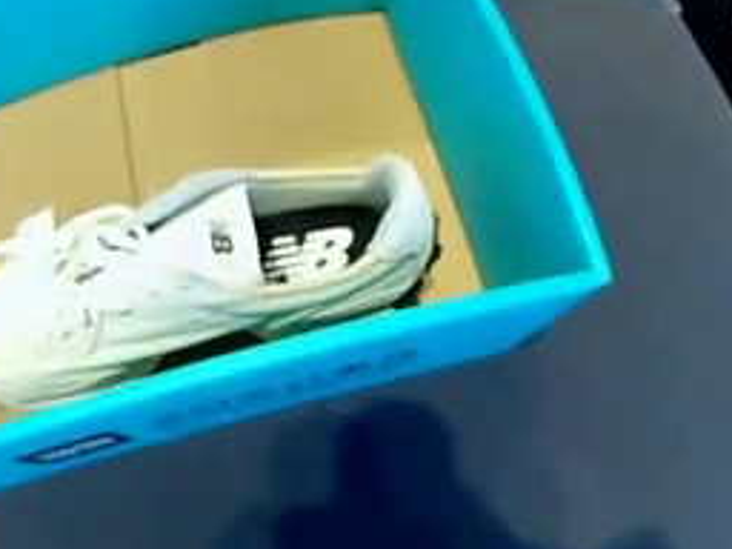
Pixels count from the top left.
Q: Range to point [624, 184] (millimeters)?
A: Approx. 448 mm.
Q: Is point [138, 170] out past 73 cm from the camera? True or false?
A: False.
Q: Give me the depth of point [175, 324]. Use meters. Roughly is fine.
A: Approx. 0.28 m.
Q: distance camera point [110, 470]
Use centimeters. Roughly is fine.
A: Approx. 33 cm.
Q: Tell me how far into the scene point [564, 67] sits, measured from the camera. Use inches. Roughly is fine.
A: Approx. 19 in.
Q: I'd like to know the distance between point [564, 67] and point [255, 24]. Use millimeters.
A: Approx. 253 mm.
